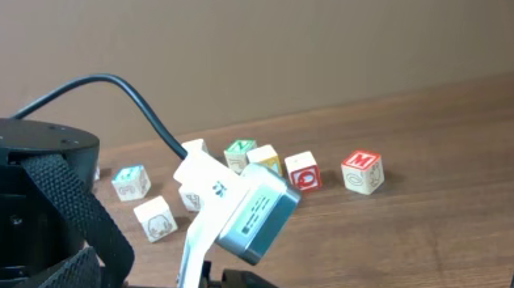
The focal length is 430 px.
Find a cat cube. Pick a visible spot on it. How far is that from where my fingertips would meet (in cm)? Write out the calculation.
Where the fingertips would meet: pixel (304, 276), depth ≈ 9.5 cm
Cat cube: pixel (363, 174), depth ≈ 42.0 cm
Ahead = object depth − fingertip depth = 42.0 − 9.5 = 32.5 cm
Right of the fingertips ≈ 5.8 cm
Down from the fingertips ≈ 1.8 cm
Distance = √(ahead² + right² + down²) = √(32.5² + 5.8² + 1.8²) = 33.1 cm
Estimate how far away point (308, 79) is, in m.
0.624
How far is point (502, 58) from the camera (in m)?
0.605
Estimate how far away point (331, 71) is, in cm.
61.8
